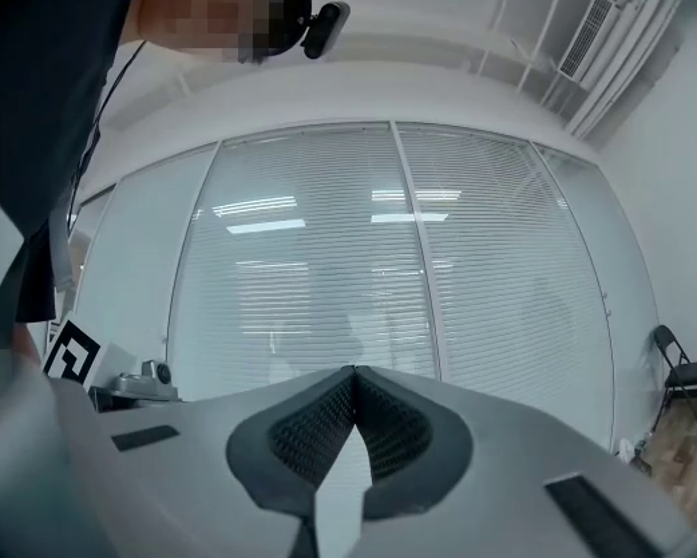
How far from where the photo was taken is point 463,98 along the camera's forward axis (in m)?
0.978

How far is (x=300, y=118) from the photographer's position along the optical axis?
1.013 metres

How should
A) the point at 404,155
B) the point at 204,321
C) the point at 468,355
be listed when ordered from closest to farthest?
the point at 468,355 → the point at 204,321 → the point at 404,155

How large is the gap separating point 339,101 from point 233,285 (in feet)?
4.165

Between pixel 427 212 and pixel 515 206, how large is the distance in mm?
502

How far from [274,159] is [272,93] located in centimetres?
58.0

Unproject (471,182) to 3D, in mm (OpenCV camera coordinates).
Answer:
(606, -471, 836)

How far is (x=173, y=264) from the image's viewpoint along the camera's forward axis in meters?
0.781

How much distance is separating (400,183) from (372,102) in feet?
2.406

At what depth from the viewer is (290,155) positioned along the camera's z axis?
3.070 ft

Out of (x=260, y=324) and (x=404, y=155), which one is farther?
(x=404, y=155)

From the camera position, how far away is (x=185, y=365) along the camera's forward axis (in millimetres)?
653

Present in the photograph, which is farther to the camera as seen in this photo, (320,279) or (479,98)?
(479,98)

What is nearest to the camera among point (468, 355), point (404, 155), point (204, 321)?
point (468, 355)

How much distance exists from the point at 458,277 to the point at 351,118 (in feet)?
3.483

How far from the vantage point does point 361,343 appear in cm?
66.6

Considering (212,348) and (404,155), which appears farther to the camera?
(404,155)

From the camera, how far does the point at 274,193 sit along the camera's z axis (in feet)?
2.833

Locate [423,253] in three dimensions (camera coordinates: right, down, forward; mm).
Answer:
(287, -96, 740)

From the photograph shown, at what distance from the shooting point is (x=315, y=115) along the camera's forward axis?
3.329ft

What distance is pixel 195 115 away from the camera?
1009 mm

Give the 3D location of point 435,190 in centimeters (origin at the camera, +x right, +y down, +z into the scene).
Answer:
(39.5, -40.0, 82.4)

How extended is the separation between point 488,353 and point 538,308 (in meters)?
0.321
